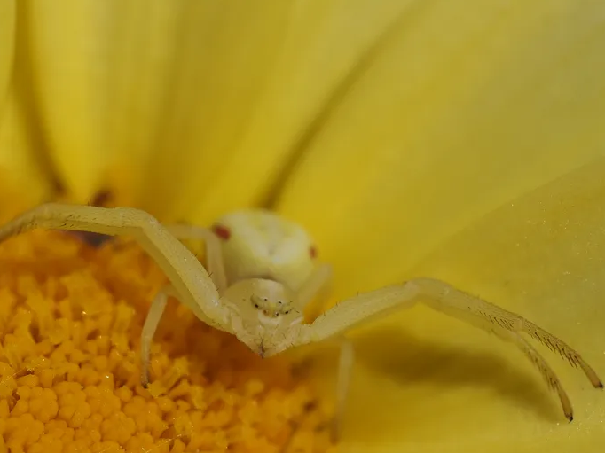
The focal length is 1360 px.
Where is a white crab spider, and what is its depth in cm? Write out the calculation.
Position in the image: (275, 285)
Opposite edges: (2, 226), (597, 376)
Size in pixels = √((597 - 2)² + (376 - 226)²) = 614 px
True size ≈ 2.0 cm
Distance = focal length × true size / size in pixels = 1360 × 2.0 / 614 = 4.4 cm
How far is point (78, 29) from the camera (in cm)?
4.5
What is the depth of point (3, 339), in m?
0.043
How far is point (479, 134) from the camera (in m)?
0.046
